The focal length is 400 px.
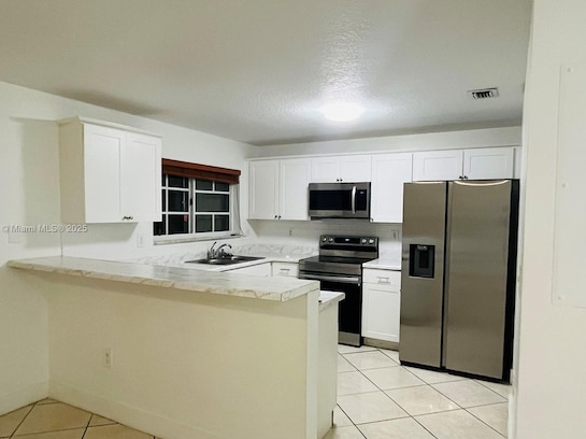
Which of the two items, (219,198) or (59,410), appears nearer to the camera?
(59,410)

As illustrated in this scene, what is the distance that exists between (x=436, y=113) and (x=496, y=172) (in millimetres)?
856

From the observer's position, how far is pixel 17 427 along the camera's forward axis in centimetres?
259

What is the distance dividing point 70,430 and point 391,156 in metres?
3.65

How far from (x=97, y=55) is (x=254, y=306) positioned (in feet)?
5.46

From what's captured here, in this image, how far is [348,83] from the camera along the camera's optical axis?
270 centimetres

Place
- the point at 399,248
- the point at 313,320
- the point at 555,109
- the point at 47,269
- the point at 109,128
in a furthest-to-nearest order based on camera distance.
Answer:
the point at 399,248 > the point at 109,128 > the point at 47,269 > the point at 313,320 > the point at 555,109

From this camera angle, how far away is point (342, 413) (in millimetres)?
2773

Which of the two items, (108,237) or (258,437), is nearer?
(258,437)

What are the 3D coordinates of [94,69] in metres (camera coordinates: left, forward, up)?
(1.23, 2.49, 0.93)

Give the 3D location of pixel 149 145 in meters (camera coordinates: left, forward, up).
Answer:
(1.22, 3.43, 0.63)

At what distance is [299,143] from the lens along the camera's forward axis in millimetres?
5076

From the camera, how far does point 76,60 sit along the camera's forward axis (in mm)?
2358

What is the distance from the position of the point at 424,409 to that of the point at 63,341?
107 inches

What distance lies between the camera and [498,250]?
3.25 m

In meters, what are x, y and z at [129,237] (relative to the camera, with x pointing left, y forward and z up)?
(1.46, 3.57, -0.16)

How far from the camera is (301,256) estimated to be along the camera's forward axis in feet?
16.3

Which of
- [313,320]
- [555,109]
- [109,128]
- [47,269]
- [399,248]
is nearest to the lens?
[555,109]

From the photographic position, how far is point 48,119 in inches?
118

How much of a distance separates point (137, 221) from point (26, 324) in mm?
1089

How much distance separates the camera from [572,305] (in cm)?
130

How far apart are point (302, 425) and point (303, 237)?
3144mm

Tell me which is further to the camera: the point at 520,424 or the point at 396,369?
the point at 396,369
